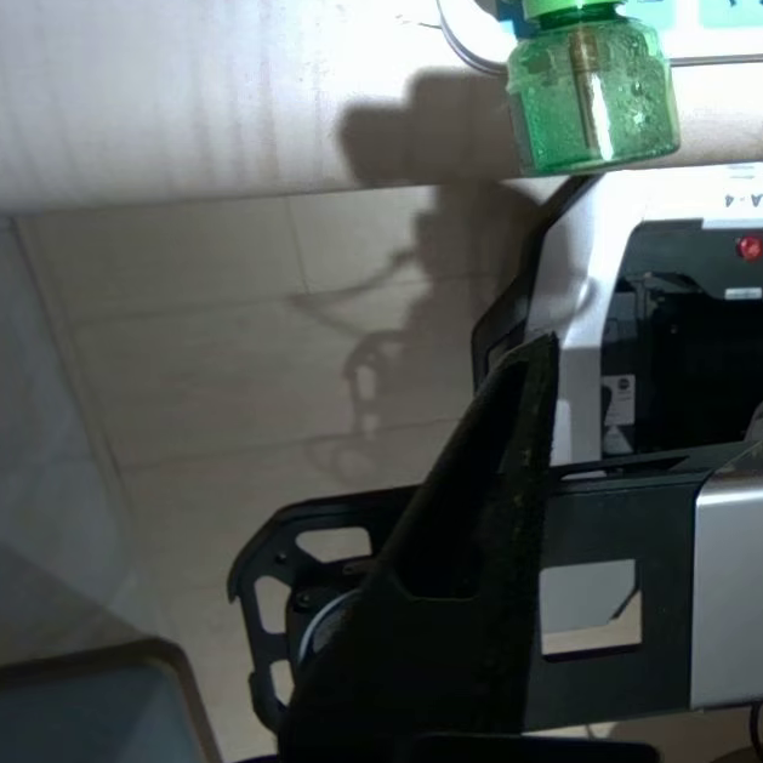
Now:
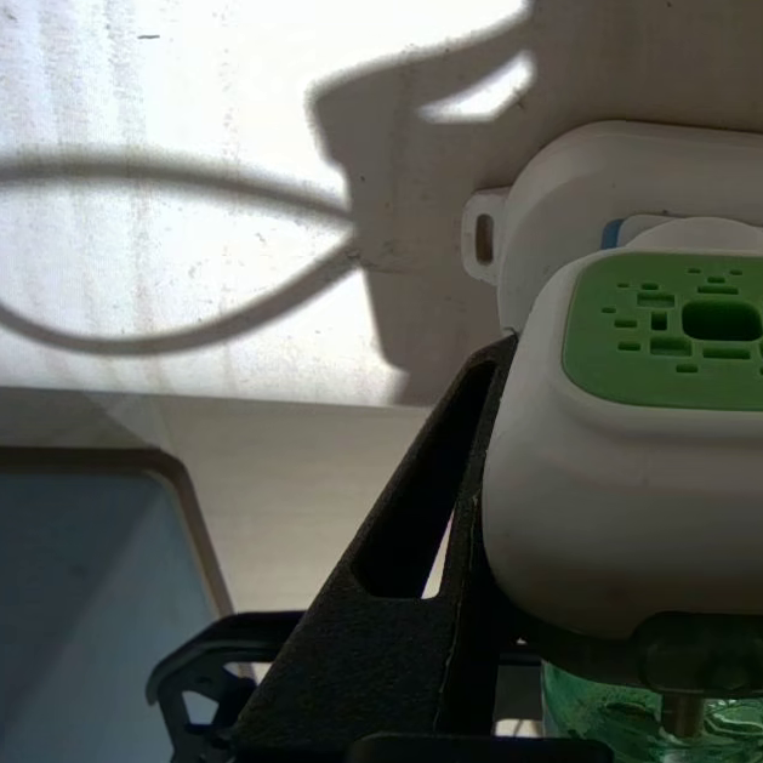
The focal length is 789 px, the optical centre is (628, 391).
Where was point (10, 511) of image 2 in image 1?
[3, 725]
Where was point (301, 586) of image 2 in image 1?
out of view
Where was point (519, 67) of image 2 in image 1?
out of view
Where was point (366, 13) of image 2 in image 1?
out of view
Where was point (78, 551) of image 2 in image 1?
[77, 749]
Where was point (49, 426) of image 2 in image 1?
[43, 632]
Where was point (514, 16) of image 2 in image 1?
out of view
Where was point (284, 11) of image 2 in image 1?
out of view
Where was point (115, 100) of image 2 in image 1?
out of view
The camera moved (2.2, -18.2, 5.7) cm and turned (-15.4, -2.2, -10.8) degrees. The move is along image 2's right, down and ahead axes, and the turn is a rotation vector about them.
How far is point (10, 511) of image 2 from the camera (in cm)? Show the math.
Same point in image 1: (3, 725)
Lens distortion: too large to triangulate
Estimated depth ≈ 115.2 cm
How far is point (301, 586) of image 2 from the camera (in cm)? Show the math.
Same point in image 1: out of view, so can't triangulate
Estimated depth ≈ 145.3 cm
